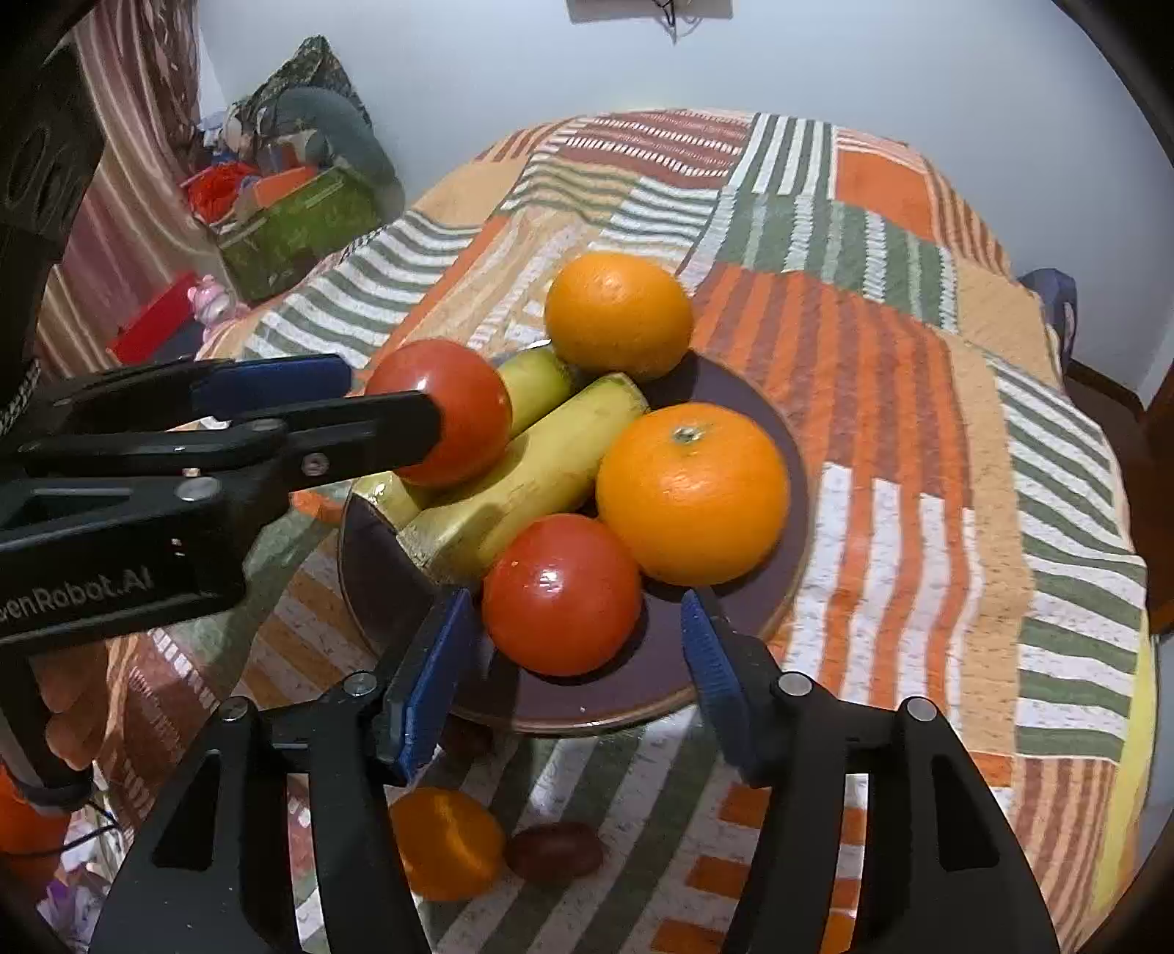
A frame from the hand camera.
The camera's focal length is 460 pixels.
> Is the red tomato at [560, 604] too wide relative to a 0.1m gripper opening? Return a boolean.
false
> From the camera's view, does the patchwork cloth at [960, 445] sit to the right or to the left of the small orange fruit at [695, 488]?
right
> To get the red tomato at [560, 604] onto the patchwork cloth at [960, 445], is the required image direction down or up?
up
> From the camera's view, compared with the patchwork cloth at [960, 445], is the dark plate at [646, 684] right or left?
left
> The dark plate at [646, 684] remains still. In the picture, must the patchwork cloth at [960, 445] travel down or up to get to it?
down
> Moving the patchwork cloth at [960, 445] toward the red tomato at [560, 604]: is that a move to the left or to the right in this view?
left
